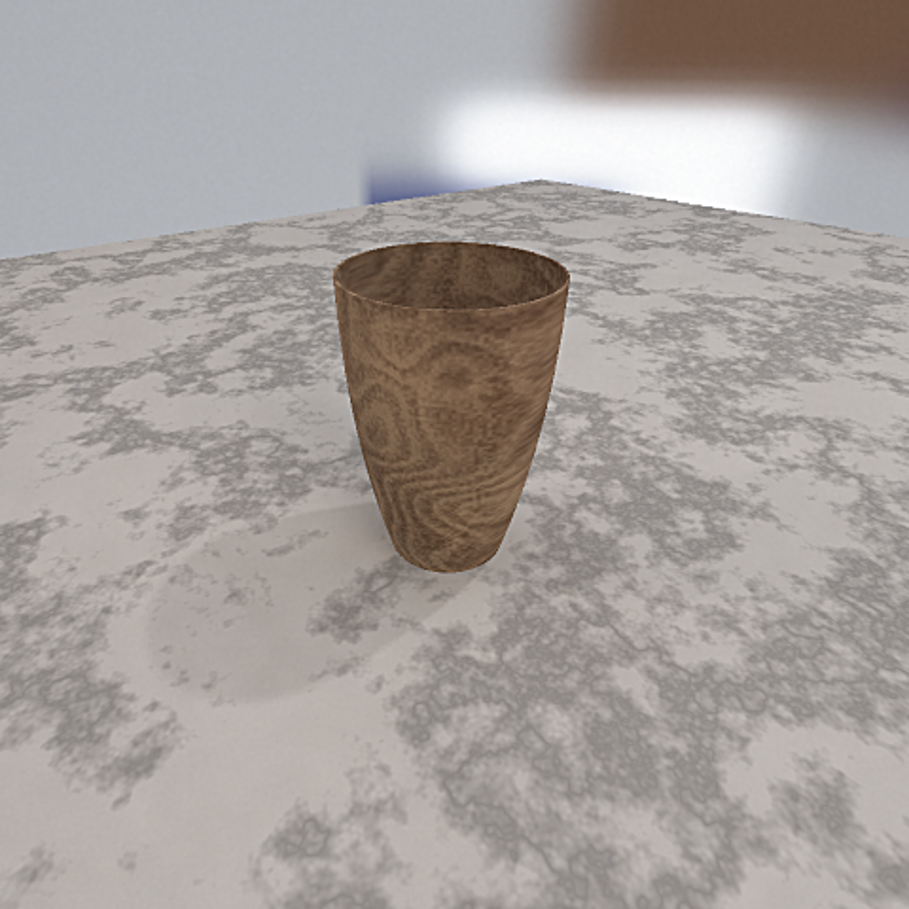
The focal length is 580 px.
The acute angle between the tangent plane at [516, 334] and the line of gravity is 1 degree.
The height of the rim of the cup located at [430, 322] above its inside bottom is 5.5 in.
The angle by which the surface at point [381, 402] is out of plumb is 4 degrees.
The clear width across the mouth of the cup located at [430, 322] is 3.7 in.
